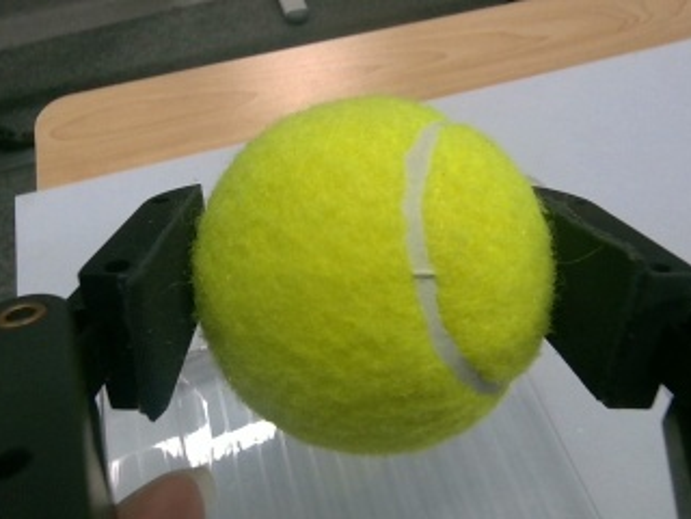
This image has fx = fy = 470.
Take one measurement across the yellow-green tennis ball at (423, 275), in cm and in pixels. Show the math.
Physical span ≈ 6.8 cm
Edge pixels: (195, 275), (551, 275)
Span in pixels = 551 − 195 = 356 px
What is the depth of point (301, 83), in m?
0.338
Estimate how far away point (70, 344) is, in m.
0.068
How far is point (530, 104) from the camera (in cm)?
29.3
